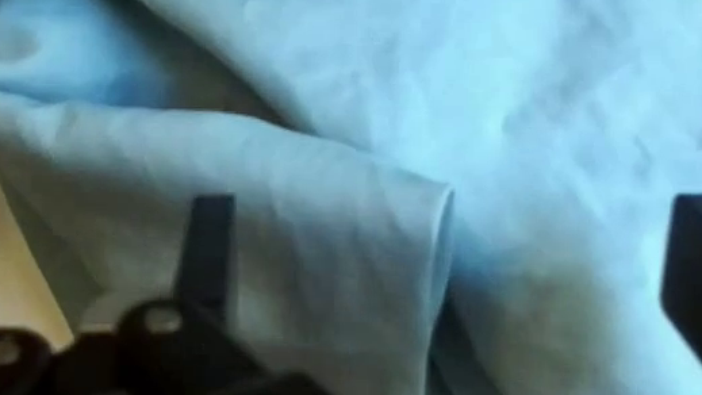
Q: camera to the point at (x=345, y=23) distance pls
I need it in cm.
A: Around 19.8 cm.
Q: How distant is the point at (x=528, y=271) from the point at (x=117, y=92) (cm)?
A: Somewhere around 9.5 cm.
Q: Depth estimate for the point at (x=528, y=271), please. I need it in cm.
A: The camera is 19.5 cm from the point at (x=528, y=271).
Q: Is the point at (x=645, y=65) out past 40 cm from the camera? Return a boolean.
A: false
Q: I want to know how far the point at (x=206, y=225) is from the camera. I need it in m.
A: The point at (x=206, y=225) sits about 0.147 m away.
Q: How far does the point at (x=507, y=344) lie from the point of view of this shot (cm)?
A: I'd say 19.7 cm.
